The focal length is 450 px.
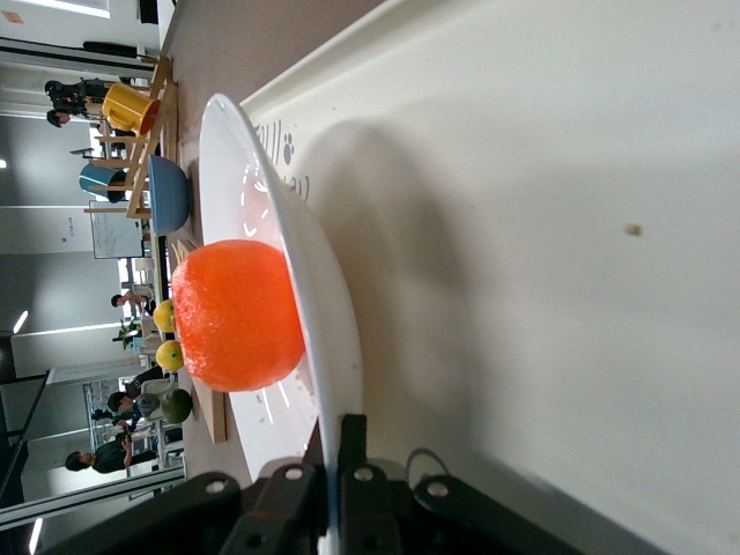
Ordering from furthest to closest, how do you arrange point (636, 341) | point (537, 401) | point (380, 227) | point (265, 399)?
point (265, 399) → point (380, 227) → point (537, 401) → point (636, 341)

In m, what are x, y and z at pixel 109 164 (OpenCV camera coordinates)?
(-0.552, -0.240, 0.929)

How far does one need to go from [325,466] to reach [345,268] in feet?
0.344

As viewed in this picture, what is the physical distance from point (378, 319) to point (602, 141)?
0.115 m

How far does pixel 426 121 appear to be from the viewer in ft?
0.491

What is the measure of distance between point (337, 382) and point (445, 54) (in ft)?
0.350

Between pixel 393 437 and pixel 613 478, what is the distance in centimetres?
10.0

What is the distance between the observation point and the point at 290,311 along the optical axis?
183mm

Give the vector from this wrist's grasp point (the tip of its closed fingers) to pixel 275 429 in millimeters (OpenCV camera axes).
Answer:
(-44, 25, 87)

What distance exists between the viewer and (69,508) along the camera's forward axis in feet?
3.989

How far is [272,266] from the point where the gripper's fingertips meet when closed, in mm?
77

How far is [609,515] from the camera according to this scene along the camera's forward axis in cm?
9.7

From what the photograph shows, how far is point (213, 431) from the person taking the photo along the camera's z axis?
1.913 ft

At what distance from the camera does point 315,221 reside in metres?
0.176

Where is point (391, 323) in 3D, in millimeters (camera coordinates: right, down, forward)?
(7, 17, 179)

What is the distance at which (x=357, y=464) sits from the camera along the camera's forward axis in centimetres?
12.3

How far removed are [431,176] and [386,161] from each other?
31 millimetres

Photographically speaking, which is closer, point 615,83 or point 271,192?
point 615,83

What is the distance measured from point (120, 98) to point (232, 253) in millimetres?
745

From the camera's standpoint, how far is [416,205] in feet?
0.517

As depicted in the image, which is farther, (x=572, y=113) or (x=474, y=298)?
(x=474, y=298)

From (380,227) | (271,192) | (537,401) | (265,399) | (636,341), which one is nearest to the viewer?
(636,341)

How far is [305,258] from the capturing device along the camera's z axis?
13.8 cm

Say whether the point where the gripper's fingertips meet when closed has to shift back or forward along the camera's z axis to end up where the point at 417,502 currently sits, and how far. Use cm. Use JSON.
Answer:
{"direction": "back", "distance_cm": 5.6}

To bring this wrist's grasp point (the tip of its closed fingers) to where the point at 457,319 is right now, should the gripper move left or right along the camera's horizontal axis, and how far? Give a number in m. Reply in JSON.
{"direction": "right", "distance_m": 0.037}

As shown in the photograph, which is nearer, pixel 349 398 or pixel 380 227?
pixel 349 398

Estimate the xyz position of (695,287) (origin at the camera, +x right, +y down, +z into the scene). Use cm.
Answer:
(5.7, 0.1, 7.8)
